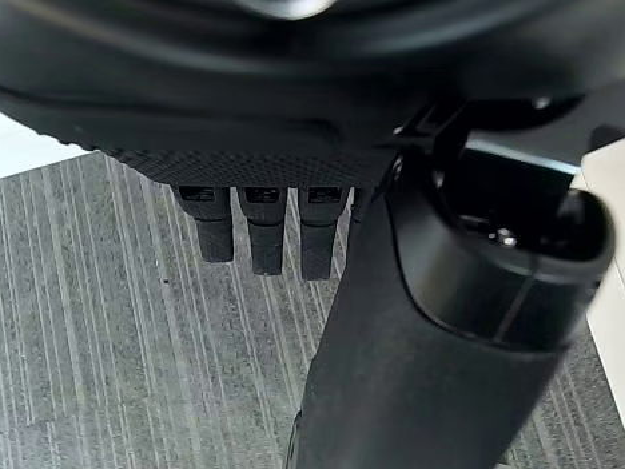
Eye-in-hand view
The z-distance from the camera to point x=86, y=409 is 53.1 centimeters.
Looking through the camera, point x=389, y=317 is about 6.5 centimeters away.
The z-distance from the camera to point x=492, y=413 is 6.5 centimeters.
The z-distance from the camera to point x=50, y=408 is 53.4 centimeters.
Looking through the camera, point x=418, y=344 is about 6.3 centimeters away.
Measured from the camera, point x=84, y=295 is 56.4 centimeters away.
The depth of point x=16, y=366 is 54.9 centimeters.
